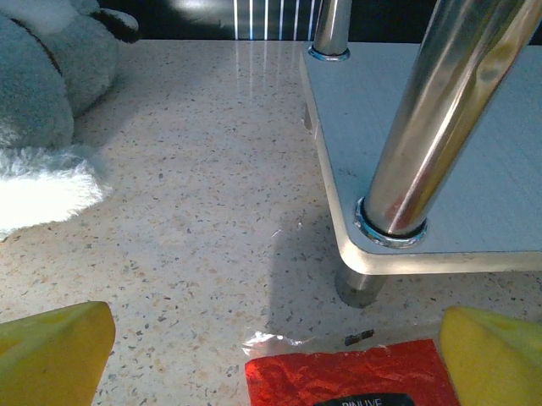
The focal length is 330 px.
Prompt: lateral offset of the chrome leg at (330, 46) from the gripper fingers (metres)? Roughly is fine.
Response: right by 0.04 meters

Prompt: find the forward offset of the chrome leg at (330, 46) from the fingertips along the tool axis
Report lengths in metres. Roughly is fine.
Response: approximately 0.19 meters

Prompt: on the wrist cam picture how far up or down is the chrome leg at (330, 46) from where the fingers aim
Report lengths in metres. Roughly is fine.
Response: up by 0.07 meters

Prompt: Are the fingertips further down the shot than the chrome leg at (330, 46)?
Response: yes

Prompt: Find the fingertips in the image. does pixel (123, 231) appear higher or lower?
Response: higher

